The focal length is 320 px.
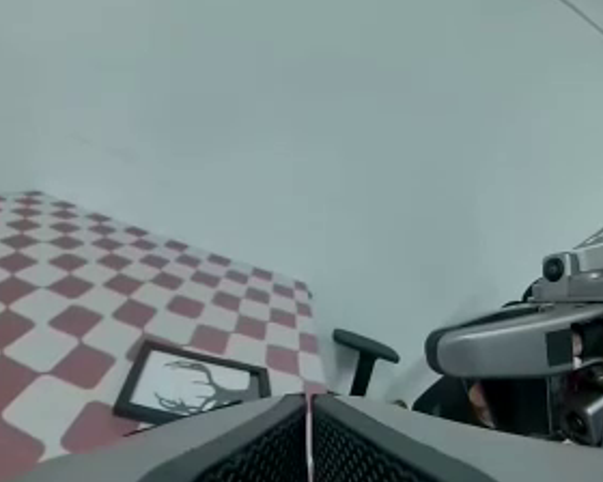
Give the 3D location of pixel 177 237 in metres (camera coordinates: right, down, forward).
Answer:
(-0.396, -0.009, 1.004)

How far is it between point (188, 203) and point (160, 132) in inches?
9.39

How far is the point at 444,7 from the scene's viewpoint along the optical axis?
869 millimetres

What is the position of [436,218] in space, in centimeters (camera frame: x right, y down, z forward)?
(44.5, -7.4, 102.4)

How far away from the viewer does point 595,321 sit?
143mm

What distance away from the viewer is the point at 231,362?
1.655ft

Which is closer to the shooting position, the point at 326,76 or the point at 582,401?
the point at 582,401

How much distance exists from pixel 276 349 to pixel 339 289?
1.601ft

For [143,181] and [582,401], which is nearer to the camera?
[582,401]

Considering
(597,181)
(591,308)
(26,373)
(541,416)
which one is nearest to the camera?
(591,308)

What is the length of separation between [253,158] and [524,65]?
39.21 inches

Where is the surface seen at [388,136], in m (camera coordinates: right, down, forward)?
(0.271, -0.325, 0.961)

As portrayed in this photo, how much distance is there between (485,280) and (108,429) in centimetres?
117.6

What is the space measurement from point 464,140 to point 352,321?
715 mm

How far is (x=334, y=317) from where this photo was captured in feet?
3.549

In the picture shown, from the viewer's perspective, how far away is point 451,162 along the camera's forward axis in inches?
38.79

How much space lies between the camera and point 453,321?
1.107m

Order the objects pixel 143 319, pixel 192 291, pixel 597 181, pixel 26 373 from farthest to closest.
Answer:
pixel 597 181 > pixel 192 291 > pixel 143 319 > pixel 26 373

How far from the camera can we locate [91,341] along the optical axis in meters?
0.430

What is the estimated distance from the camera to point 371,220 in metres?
1.017

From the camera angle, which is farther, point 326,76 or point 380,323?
point 380,323

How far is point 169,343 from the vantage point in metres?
0.506

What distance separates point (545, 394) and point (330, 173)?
0.864 meters
